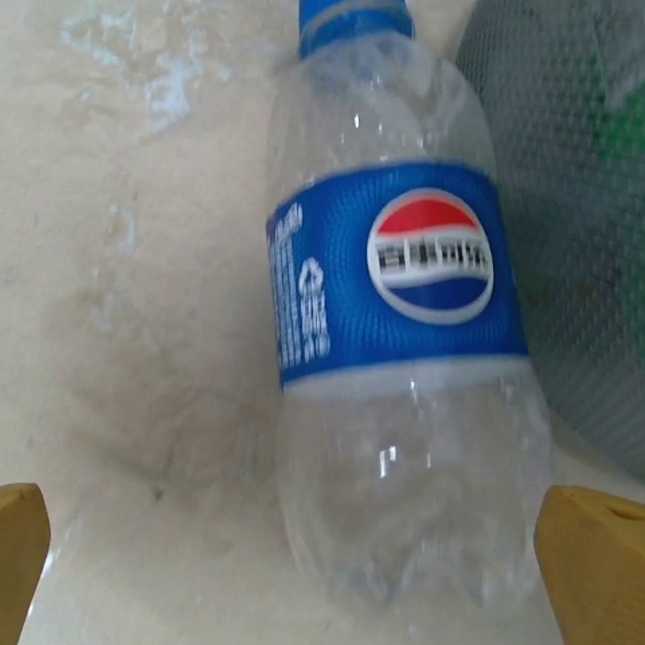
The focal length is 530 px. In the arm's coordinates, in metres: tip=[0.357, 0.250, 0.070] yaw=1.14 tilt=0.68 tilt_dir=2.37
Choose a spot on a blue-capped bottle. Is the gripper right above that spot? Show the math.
Blue-capped bottle: at (415, 442)
Going straight down, the gripper lands at: (241, 473)
Error right in the picture: about 0.024 m
Error up in the picture: about 0.011 m
Picture right, in the arm's axes = (cos(yaw), sin(yaw)) = (cos(1.14), sin(1.14)) = (0.418, 0.909)
Picture up, in the arm's axes = (-sin(yaw), cos(yaw)) = (-0.909, 0.418)
Move = error right * picture right + error up * picture up = 0.024 * (0.418, 0.909) + 0.011 * (-0.909, 0.418) = (0.000, 0.026) m
Goal = tip + move = (0.357, 0.250) + (0.000, 0.026) = (0.357, 0.276) m
Distance to move = sqrt(0.000^2 + 0.026^2) = 0.026 m
Lined up (within 0.02 m)? 0.026 >= 0.02, so no
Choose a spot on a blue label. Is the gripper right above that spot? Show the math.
Blue label: at (391, 272)
Going straight down, the gripper lands at: (241, 473)
Error right in the picture: about 0.018 m
Error up in the picture: about 0.044 m
Picture right, in the arm's axes = (cos(yaw), sin(yaw)) = (cos(1.14), sin(1.14)) = (0.418, 0.909)
Picture up, in the arm's axes = (-sin(yaw), cos(yaw)) = (-0.909, 0.418)
Move = error right * picture right + error up * picture up = 0.018 * (0.418, 0.909) + 0.044 * (-0.909, 0.418) = (-0.032, 0.035) m
Goal = tip + move = (0.357, 0.250) + (-0.032, 0.035) = (0.325, 0.285) m
Distance to move = sqrt((-0.032)^2 + 0.035^2) = 0.047 m
Lined up (within 0.02 m)? 0.047 >= 0.02, so no
